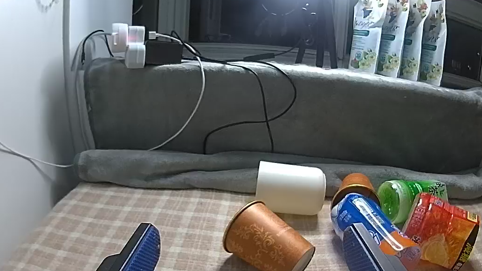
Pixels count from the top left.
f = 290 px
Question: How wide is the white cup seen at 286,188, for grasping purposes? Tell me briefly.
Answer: Probably around 6.8 cm.

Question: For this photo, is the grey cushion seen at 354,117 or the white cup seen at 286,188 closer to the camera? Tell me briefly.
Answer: Pretty sure it's the white cup.

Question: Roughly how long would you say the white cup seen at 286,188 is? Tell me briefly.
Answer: That's around 9.6 cm.

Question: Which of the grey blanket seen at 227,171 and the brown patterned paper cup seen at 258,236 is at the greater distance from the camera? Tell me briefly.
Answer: The grey blanket is more distant.

